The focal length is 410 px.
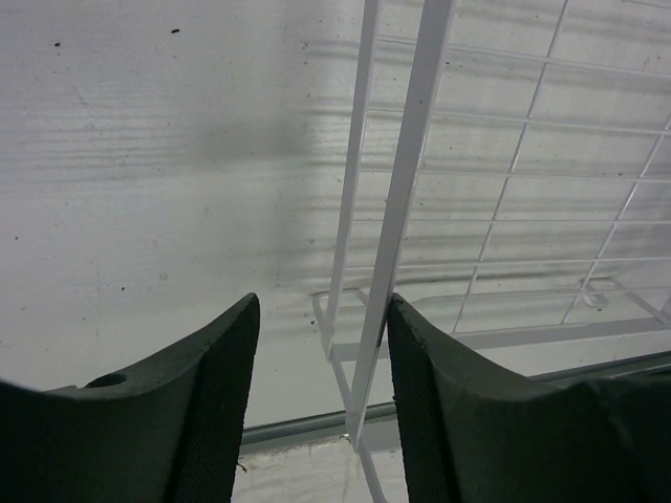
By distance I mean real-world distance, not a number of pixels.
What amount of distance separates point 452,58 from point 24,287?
0.815 feet

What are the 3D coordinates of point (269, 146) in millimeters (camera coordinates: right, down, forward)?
(-36, -54, 204)

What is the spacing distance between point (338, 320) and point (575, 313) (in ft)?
0.697

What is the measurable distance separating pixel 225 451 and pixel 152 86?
0.500ft

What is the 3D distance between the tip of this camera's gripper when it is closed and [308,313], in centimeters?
12.2

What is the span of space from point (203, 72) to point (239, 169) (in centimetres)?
4.7

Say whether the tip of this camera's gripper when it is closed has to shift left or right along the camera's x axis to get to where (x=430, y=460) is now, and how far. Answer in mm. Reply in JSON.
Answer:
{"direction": "right", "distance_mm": 27}

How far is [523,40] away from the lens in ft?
0.684

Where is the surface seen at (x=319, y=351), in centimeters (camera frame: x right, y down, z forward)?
(-1.6, 6.9, 29.0)

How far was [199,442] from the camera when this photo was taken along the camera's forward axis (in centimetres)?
8.9

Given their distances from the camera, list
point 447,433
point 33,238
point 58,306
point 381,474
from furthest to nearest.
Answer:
point 381,474 → point 58,306 → point 33,238 → point 447,433

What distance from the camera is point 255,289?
0.248m

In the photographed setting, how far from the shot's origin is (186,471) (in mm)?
82

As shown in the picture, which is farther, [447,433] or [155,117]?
[155,117]

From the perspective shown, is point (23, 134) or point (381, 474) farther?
point (381, 474)

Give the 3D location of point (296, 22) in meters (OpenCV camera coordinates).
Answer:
(-0.020, -0.102, 0.179)

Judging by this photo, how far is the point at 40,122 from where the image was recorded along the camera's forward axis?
173mm

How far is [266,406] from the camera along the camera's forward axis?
0.305 m

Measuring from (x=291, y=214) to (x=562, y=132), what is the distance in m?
0.170

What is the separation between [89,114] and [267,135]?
0.255ft

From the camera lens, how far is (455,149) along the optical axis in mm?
232

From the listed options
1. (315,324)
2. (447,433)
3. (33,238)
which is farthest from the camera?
(315,324)

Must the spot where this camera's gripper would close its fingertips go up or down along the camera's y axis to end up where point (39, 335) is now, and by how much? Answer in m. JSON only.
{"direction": "down", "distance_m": 0.021}

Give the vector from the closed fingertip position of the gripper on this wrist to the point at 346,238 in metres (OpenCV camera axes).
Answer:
(0.011, -0.034, 0.094)

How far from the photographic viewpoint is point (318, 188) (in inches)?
8.80

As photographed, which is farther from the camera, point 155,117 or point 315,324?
point 315,324

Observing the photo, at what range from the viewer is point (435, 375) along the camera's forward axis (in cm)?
8.5
